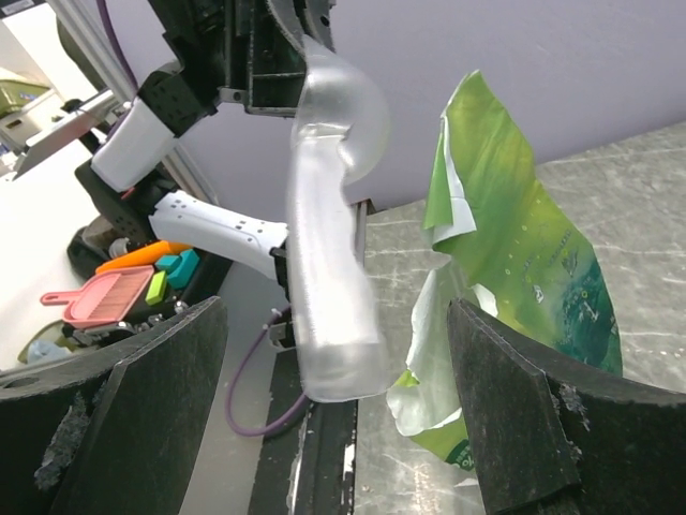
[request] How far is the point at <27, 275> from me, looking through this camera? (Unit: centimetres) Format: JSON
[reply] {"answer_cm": 217.0}
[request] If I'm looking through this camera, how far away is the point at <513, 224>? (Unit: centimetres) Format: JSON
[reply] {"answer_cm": 29.8}
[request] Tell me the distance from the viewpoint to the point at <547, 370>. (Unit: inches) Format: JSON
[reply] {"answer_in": 3.3}
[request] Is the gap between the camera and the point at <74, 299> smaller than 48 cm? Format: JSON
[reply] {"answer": false}
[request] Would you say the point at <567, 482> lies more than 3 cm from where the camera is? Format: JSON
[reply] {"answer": true}
